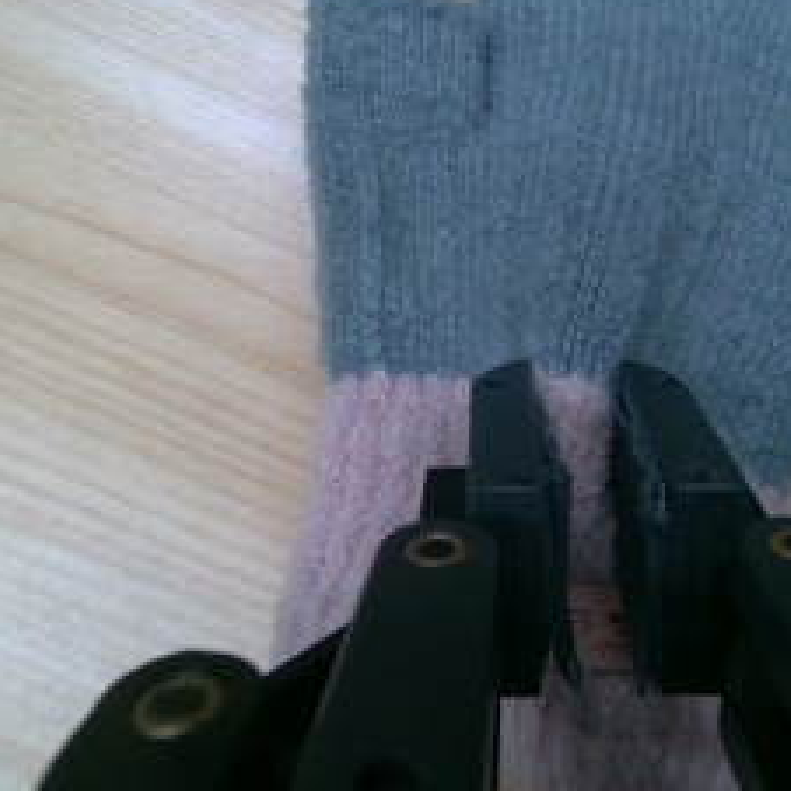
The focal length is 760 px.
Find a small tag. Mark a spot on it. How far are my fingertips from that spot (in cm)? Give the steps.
Where the fingertips would meet: at (566, 415), depth ≈ 11.2 cm
Small tag: at (596, 617), depth ≈ 9.3 cm
Forward = object depth - fingertip depth = 9.3 - 11.2 = -1.9 cm
Right of the fingertips ≈ 0.2 cm
Down from the fingertips ≈ 2.4 cm
Distance = √(forward² + right² + down²) = √((-1.9)² + 0.2² + 2.4²) = 3.1 cm
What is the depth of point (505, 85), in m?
0.125
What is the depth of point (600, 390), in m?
0.106
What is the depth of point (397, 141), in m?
0.120
